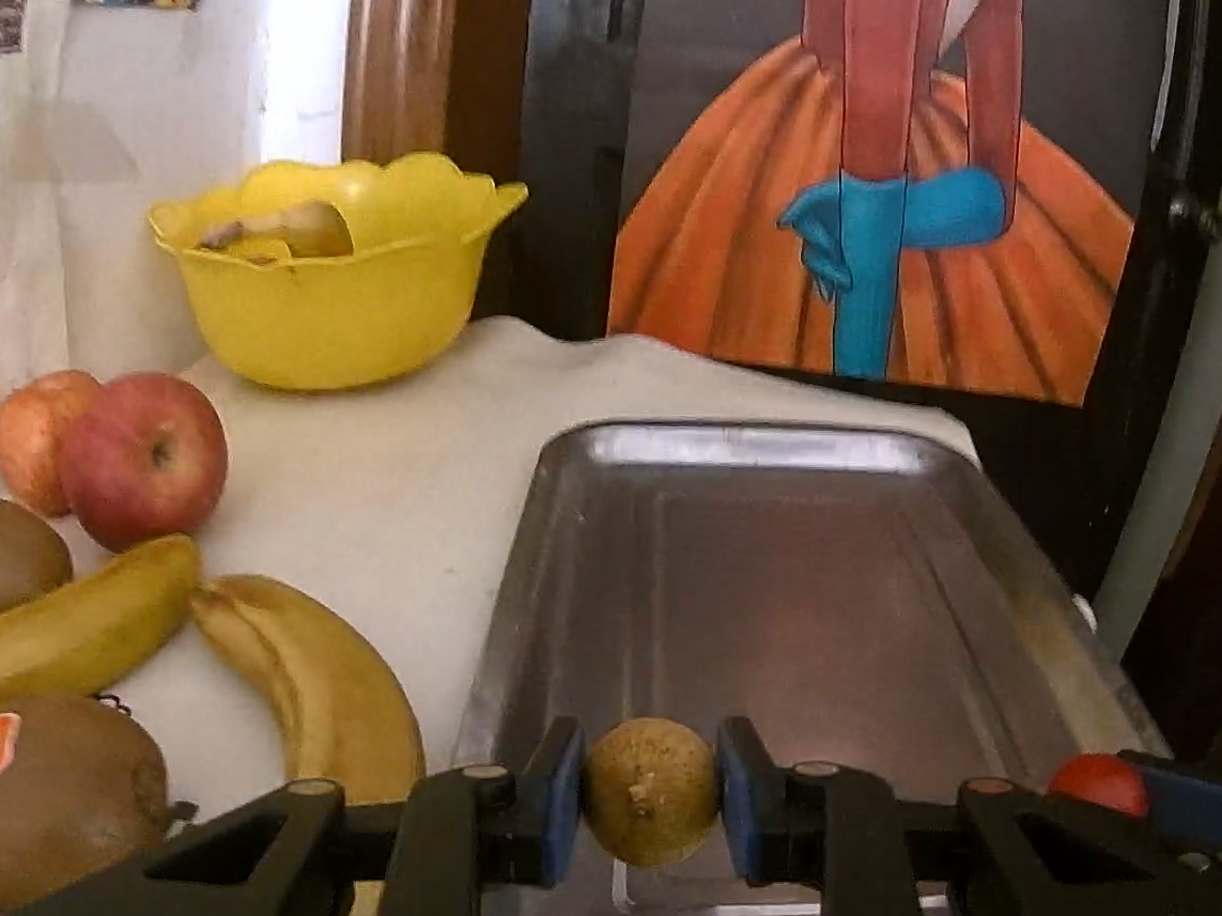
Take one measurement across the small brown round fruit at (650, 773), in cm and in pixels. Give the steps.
True size ≈ 2.5 cm
Endpoints: (650, 718), (650, 866)
Size in the image = 866 - 718 = 148 px
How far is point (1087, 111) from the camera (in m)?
0.698
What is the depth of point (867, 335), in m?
0.825
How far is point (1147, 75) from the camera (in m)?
0.673
